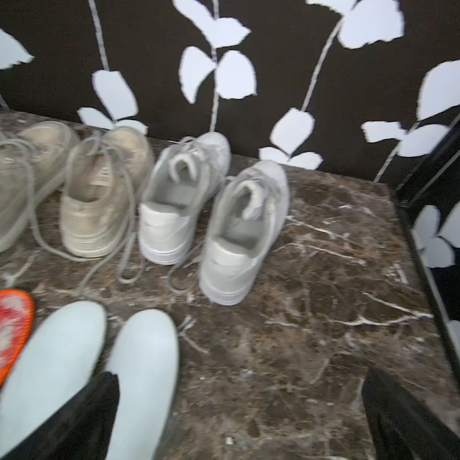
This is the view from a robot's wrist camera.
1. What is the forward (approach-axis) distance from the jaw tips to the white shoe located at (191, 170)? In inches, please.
11.5 inches from the fingertips.
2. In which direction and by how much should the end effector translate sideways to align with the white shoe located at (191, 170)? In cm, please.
6.6 centimetres to the left, more or less.
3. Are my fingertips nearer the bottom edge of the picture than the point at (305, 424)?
No.
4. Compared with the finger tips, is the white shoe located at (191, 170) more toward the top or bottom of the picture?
The white shoe located at (191, 170) is closer to the top edge than the finger tips.
